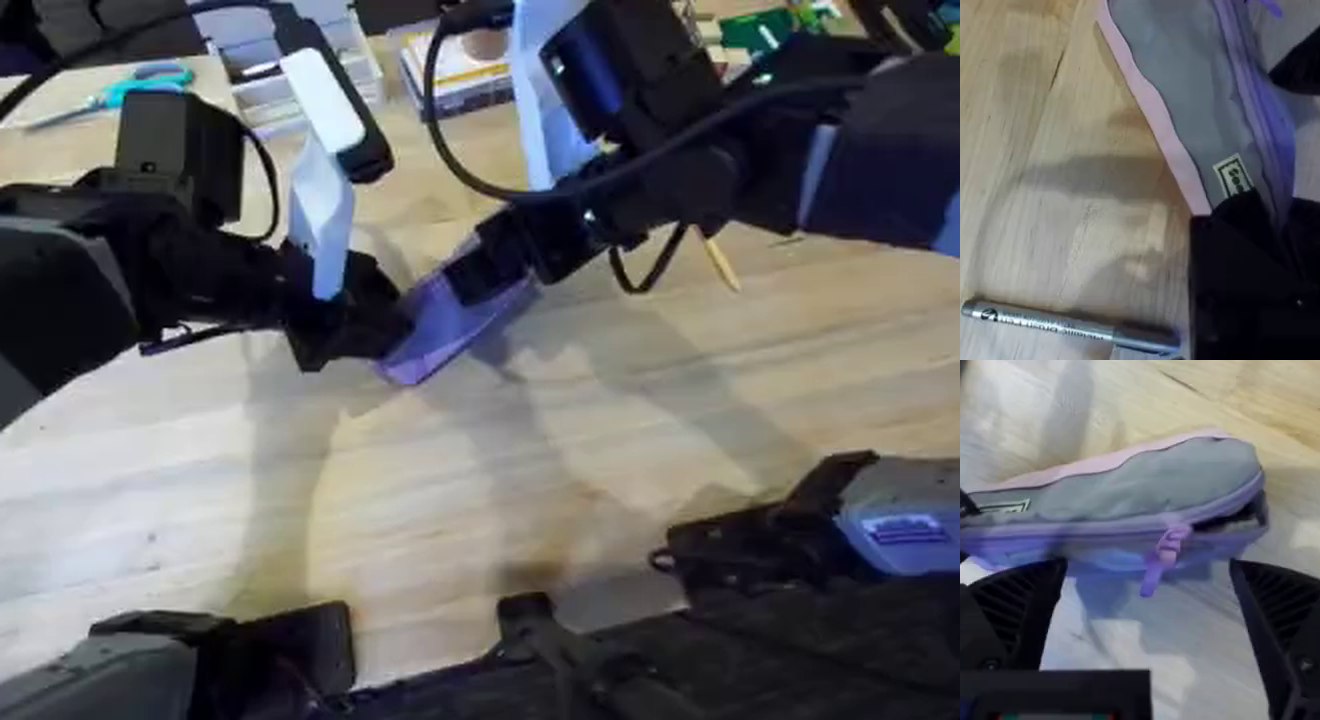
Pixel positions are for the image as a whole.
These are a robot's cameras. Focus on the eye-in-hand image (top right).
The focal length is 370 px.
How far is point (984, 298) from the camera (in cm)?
24.5
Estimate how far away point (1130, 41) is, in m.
0.24
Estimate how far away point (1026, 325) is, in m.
0.24
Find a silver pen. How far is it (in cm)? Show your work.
Pixel: (1069, 327)
Endpoints: (961, 310), (1178, 345)
Apparent size = √((1178 − 961)² + (345 − 310)²) = 220 px
Physical size ≈ 14.2 cm
Depth = focal length × physical size ÷ apparent size = 370 × 14.2 ÷ 220 = 23.9 cm
